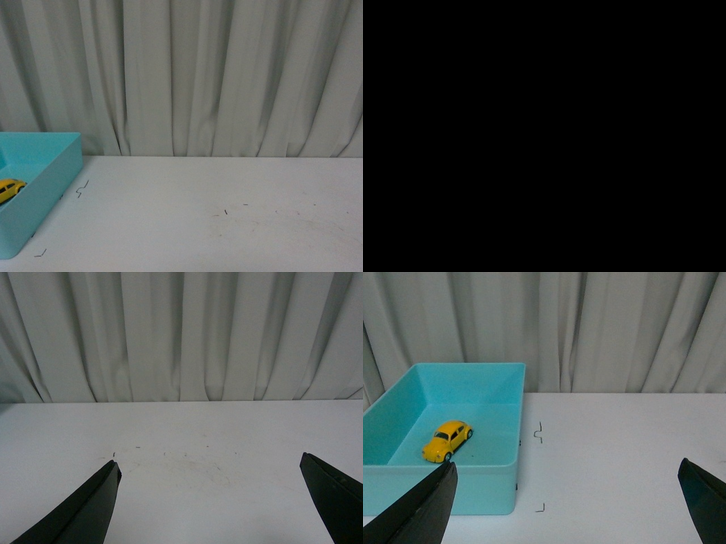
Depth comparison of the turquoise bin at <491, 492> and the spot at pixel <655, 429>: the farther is the spot at pixel <655, 429>.
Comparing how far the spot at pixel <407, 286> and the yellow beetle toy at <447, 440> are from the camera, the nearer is the yellow beetle toy at <447, 440>.
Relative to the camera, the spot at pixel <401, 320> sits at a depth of 563 mm.
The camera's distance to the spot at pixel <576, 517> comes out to 384 mm.
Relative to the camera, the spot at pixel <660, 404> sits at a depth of 652 mm.
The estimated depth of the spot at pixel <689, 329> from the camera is 599 mm.
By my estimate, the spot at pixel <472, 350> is 609 mm from the camera.
